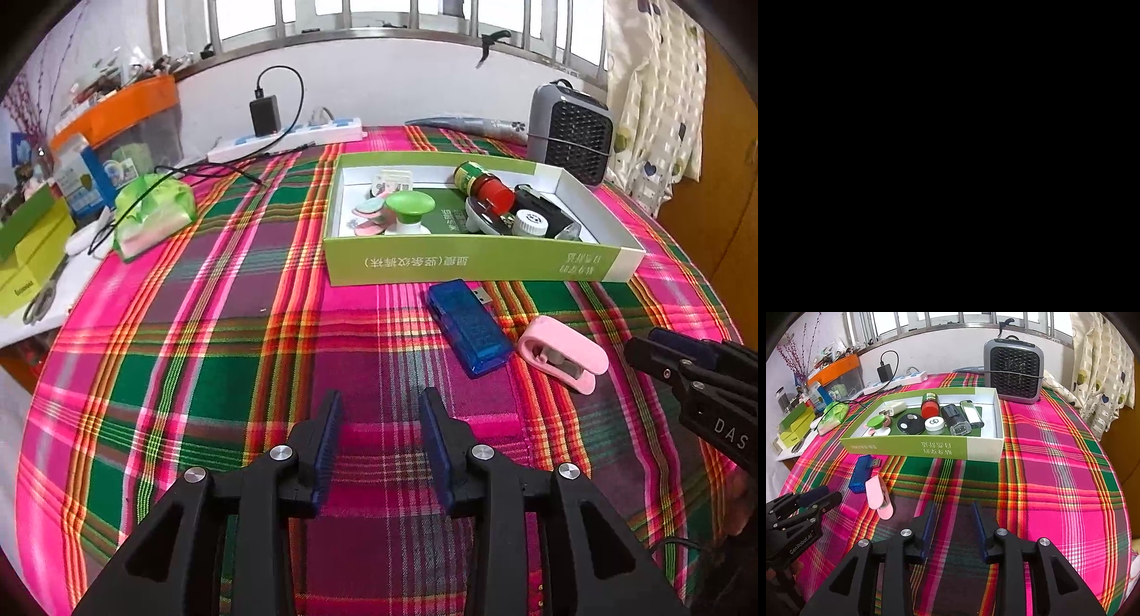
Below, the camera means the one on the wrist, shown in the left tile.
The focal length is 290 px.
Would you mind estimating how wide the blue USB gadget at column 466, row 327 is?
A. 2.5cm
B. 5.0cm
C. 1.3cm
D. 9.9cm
A.
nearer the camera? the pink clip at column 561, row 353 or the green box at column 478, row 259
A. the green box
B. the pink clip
B.
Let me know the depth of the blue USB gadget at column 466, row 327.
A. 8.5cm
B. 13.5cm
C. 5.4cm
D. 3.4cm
B.
